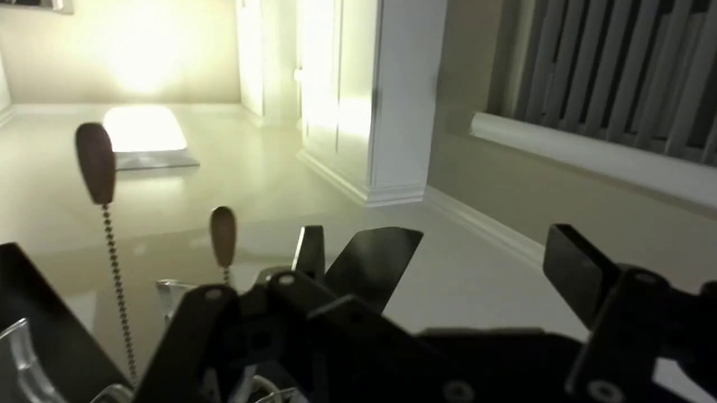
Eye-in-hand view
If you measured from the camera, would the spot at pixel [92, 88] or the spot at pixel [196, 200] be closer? The spot at pixel [196, 200].
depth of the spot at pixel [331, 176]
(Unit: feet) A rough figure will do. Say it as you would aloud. Seven feet.
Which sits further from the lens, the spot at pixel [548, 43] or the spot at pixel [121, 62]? The spot at pixel [121, 62].
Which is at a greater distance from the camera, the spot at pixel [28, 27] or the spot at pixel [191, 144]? The spot at pixel [28, 27].
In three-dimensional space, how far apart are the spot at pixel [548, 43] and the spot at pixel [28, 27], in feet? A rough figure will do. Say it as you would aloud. Twelve feet.
